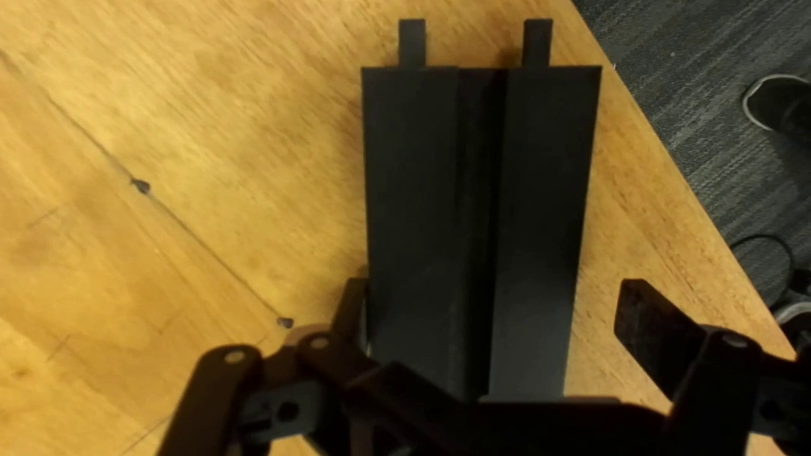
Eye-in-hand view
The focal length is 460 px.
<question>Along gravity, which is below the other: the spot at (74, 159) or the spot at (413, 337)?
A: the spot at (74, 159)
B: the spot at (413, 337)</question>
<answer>A: the spot at (74, 159)</answer>
